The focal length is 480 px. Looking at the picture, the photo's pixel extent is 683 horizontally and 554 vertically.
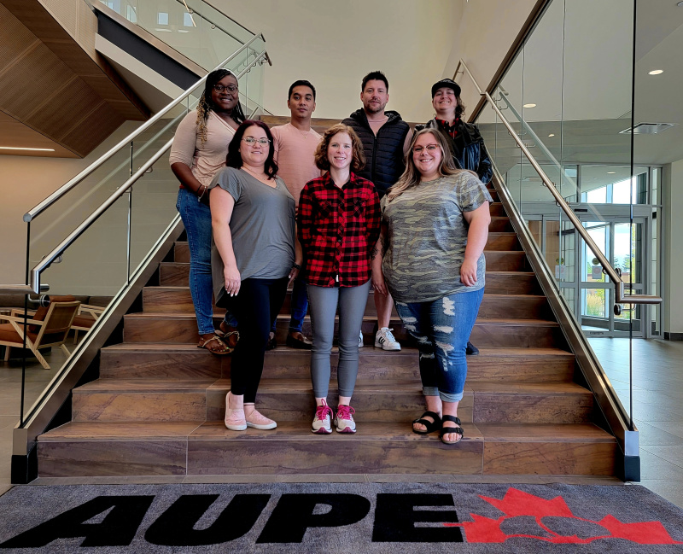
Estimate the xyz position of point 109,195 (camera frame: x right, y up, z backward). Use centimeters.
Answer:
(-140, 49, -288)

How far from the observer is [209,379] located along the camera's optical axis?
2586 mm

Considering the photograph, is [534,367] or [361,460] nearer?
[361,460]

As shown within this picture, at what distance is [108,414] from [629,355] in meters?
2.49

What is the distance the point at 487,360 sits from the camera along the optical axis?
2.62 m

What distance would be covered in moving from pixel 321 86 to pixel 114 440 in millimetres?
8433

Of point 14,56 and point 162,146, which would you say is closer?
point 162,146

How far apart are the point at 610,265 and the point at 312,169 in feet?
5.28

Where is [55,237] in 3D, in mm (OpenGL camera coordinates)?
(-1426, 195, -2379)

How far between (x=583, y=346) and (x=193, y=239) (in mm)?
2203

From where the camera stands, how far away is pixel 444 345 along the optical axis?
2.07 metres

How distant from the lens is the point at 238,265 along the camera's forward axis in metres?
2.13

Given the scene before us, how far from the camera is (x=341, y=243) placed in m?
2.14

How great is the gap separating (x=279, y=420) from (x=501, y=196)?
295 centimetres

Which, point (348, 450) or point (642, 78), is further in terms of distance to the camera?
point (642, 78)

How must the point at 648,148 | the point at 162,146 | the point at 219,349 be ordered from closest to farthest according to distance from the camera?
1. the point at 219,349
2. the point at 162,146
3. the point at 648,148

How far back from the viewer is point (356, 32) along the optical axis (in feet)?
30.3

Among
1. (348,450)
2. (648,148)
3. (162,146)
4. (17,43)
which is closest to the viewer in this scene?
(348,450)

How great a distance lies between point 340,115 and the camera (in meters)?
9.32

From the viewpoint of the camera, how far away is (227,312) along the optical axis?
2693mm

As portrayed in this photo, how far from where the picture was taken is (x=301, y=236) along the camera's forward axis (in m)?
2.24

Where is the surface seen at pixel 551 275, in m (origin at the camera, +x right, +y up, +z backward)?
(1.42, 0.01, -3.23)

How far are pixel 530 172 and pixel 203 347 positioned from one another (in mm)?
2658
